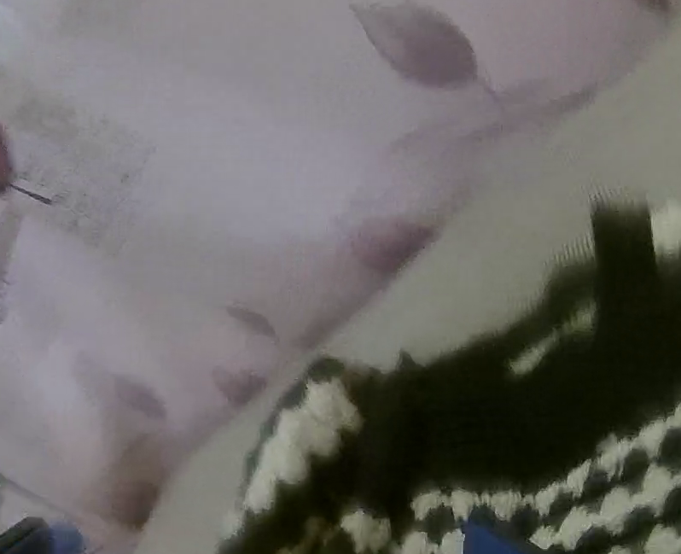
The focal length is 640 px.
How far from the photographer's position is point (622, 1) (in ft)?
1.15

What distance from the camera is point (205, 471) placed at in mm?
669

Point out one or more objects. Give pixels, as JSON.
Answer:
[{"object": "knitted garment", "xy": [652, 453]}]

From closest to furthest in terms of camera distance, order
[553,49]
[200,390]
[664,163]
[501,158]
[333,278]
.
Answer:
[664,163], [553,49], [501,158], [333,278], [200,390]

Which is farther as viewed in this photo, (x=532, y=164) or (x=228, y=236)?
(x=228, y=236)

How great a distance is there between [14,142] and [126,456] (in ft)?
1.54

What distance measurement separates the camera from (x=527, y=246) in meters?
0.36

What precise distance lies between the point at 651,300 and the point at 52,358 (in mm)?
648

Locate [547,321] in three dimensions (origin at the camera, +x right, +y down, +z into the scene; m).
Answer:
(0.096, 0.018, 0.286)

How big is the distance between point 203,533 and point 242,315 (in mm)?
206

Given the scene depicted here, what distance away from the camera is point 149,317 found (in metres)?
0.62

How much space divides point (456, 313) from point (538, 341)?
9.9 centimetres

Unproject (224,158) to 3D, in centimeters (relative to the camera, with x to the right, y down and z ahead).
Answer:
(-8.4, -9.0, 46.7)

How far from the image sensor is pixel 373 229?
1.632 feet

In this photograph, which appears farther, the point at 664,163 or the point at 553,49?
the point at 553,49

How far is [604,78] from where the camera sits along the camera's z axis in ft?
1.27

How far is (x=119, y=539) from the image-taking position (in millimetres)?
822

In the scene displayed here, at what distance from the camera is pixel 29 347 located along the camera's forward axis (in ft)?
2.22
